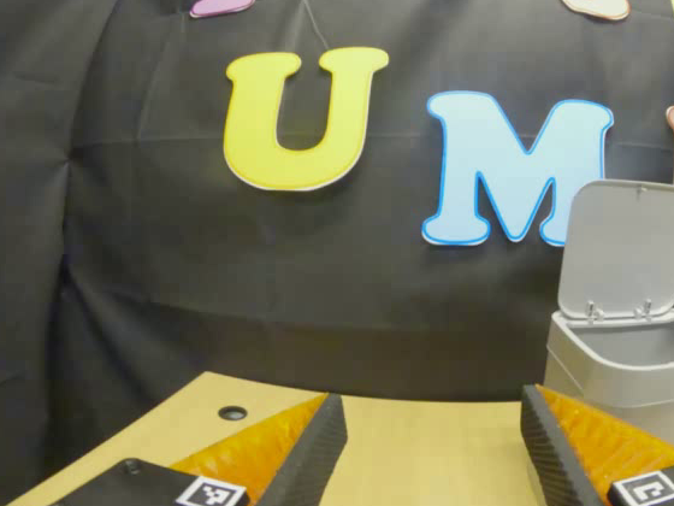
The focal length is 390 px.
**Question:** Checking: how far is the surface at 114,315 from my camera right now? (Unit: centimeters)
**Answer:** 92.5 centimeters

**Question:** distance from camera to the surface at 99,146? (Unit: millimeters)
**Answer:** 879 millimeters

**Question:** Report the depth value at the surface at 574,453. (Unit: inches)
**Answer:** 3.3 inches

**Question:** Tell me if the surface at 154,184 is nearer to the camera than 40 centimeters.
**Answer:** no

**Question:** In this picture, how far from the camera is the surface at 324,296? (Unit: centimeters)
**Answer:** 77.9 centimeters

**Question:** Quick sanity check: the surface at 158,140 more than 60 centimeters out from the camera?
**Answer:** yes

